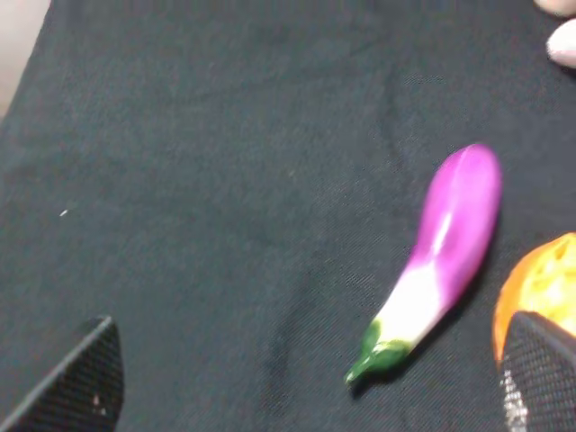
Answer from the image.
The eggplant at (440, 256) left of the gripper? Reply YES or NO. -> NO
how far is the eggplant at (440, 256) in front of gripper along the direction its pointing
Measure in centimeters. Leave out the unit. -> 21.1
